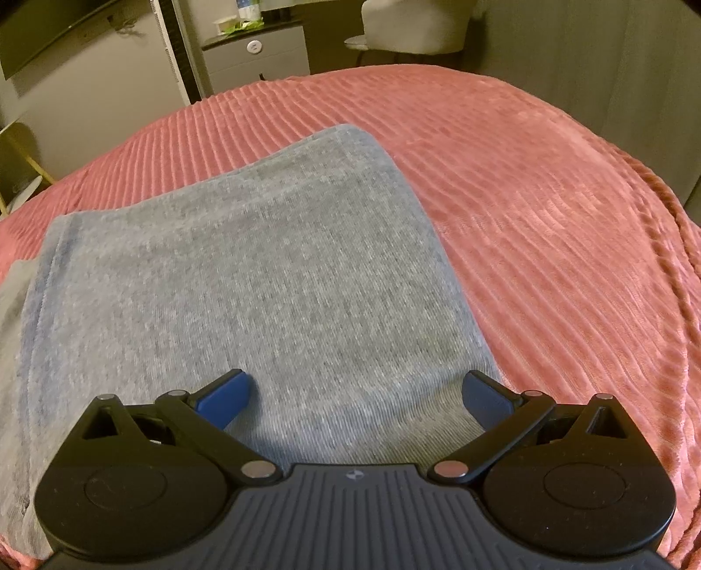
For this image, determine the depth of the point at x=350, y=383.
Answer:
About 5.1 inches.
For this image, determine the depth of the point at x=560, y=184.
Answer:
About 9.4 inches.
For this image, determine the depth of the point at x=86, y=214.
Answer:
About 8.1 inches.
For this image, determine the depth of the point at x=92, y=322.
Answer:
About 5.9 inches.
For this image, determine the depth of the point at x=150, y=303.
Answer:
About 6.2 inches.
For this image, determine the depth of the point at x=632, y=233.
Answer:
About 7.9 inches.
